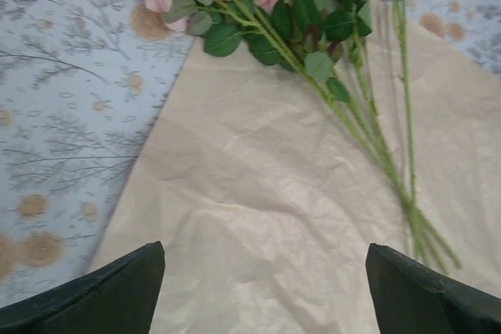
Query: Depth of the paper at (259, 195) from the viewer? Use centimeters. Answer in a sentence.
Result: In camera coordinates, the paper at (259, 195) has a depth of 36.7cm.
